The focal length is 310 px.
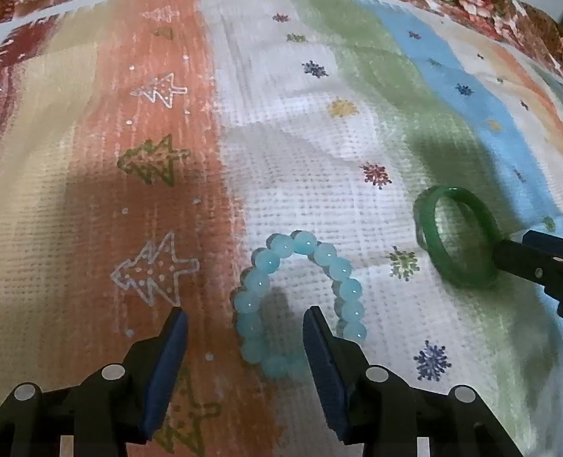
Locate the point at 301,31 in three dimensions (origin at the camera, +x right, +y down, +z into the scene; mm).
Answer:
(26, -200, 269)

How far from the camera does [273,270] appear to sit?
14.7 centimetres

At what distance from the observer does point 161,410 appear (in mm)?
70

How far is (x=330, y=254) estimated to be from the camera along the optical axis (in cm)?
15.7

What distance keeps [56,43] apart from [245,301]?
1.073 ft

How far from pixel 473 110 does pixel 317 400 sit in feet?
1.02

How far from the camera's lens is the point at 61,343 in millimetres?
109

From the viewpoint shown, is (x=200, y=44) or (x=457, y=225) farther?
(x=200, y=44)

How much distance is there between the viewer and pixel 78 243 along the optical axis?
0.439ft

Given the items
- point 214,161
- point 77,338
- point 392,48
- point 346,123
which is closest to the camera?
point 77,338

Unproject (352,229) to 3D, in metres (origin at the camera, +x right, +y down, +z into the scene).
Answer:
(0.039, 0.000, 0.167)

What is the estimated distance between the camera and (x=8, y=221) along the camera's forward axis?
0.13 metres

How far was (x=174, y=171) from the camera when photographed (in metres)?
0.16

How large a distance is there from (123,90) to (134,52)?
0.190 feet

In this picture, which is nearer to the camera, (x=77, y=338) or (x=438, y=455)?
(x=438, y=455)

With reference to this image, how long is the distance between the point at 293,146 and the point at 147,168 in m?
0.09

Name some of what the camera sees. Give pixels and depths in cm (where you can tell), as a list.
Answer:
- light blue bead bracelet (298, 303)
- bangle (456, 242)
- striped cloth (159, 189): 15.6 cm

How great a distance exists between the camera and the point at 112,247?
137mm
